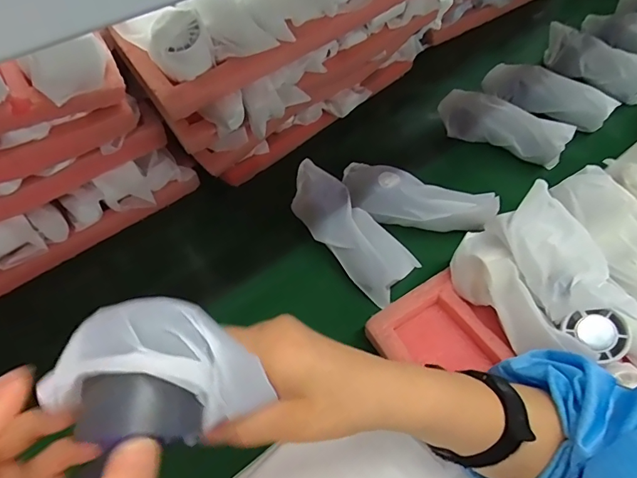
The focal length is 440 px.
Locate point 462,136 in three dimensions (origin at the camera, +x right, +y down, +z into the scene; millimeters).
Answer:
(220, -157, 675)

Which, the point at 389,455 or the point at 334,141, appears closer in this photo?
the point at 389,455

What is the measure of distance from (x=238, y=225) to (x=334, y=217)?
295 millimetres

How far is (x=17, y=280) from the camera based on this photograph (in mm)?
537

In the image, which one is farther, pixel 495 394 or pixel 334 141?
pixel 334 141

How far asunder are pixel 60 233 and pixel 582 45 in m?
0.849

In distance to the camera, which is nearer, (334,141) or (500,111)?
(500,111)

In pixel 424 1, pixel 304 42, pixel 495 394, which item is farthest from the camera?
pixel 424 1

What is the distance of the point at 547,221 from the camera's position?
0.437 m

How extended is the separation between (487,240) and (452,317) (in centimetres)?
9.1

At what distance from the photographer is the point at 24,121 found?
42.2 centimetres

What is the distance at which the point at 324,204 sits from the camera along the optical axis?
0.550m

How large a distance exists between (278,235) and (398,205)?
30.7 cm

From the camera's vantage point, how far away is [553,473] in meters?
0.307

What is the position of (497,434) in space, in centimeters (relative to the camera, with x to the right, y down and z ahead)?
(12.0, 13.1, 29.6)

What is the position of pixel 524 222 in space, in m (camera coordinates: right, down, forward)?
(0.207, -0.016, 0.444)

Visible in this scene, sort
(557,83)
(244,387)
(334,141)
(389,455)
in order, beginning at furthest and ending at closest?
1. (334,141)
2. (557,83)
3. (389,455)
4. (244,387)

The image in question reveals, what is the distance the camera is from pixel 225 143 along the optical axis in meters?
0.604

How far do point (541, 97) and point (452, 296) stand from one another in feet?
1.373

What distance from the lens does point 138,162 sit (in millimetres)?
584

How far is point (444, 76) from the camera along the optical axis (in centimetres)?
91.7

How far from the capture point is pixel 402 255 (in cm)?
53.8

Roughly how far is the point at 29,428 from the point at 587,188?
531 millimetres
